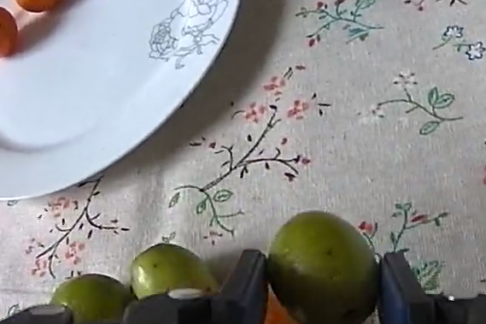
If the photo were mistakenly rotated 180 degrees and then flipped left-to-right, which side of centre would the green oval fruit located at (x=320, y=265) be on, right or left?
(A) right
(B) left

A

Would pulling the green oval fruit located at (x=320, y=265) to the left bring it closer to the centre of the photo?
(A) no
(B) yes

B

